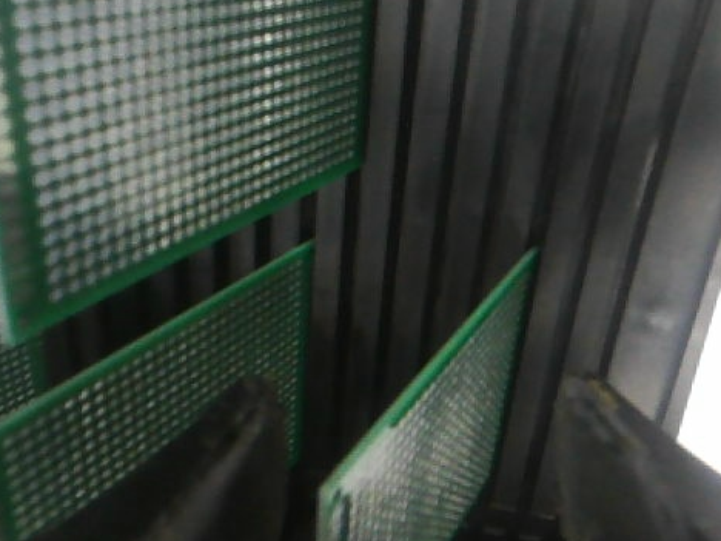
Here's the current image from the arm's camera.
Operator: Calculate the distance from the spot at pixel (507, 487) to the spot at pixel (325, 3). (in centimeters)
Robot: About 11.7 centimetres apart.
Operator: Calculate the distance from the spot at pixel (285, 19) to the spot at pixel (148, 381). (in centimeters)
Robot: About 6.4 centimetres apart.
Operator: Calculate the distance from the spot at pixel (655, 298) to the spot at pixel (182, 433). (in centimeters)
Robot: About 9.5 centimetres apart.
